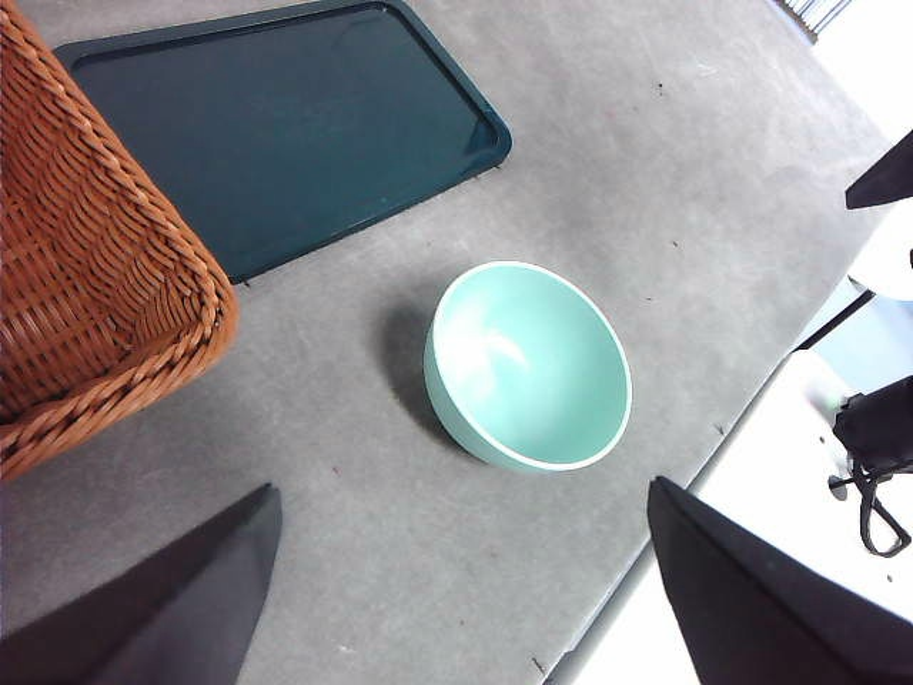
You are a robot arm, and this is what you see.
fingertips to the tray seen at column 273, row 129 - 11.9 centimeters left, then 5.5 centimeters up, then 31.2 centimeters forward.
